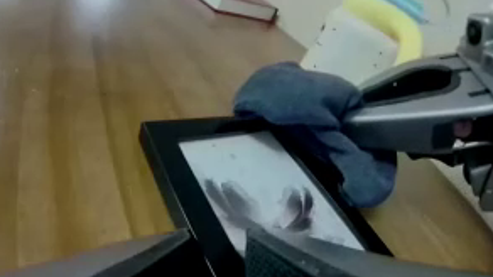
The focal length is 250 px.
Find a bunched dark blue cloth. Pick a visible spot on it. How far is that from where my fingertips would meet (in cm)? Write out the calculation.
Where the fingertips would meet: at (229, 225), depth ≈ 11.0 cm
Bunched dark blue cloth: at (319, 114), depth ≈ 14.9 cm
Forward = object depth - fingertip depth = 14.9 - 11.0 = 3.9 cm
Right of the fingertips ≈ 5.8 cm
Down from the fingertips ≈ -5.0 cm
Total distance = √(forward² + right² + down²) = √(3.9² + 5.8² + (-5.0)²) = 8.6 cm
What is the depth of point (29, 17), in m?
0.214
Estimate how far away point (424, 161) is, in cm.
29.9
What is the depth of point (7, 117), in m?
0.125
